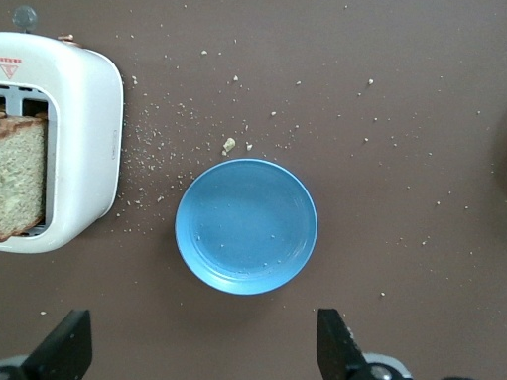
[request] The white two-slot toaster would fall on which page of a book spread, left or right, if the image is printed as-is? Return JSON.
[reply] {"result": "left"}
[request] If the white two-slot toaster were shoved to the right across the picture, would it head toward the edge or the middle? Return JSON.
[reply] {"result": "the middle"}
